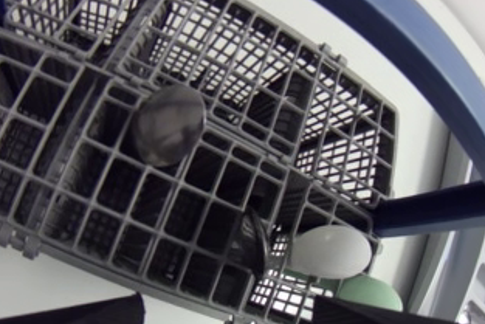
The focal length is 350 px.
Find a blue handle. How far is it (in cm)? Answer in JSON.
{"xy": [428, 68], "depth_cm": 6.1}
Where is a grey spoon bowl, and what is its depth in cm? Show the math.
Pixel: (169, 120)
Endpoints: (139, 155), (200, 94)
Span in pixels = √((200 − 139)² + (155 − 94)²) = 86 px
Actual span ≈ 3.3 cm
Distance = focal length × actual span ÷ span in pixels = 350 × 3.3 ÷ 86 = 13.4 cm
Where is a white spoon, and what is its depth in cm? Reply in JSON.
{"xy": [329, 251], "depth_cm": 13.7}
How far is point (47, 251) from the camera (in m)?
0.120
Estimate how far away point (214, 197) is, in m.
0.144
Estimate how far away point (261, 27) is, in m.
0.163
